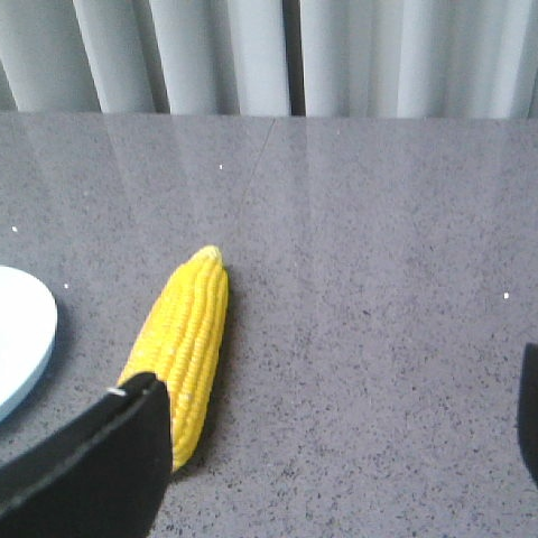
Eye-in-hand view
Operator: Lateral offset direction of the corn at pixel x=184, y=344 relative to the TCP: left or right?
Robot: left
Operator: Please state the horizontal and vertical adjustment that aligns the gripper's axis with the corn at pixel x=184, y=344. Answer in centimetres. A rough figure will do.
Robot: left: 9 centimetres, down: 9 centimetres
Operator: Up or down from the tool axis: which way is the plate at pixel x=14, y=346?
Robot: down
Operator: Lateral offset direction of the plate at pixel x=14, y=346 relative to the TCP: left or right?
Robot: left
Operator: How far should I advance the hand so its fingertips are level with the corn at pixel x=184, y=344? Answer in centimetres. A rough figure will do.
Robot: around 18 centimetres
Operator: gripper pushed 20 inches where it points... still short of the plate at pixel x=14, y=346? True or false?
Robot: false
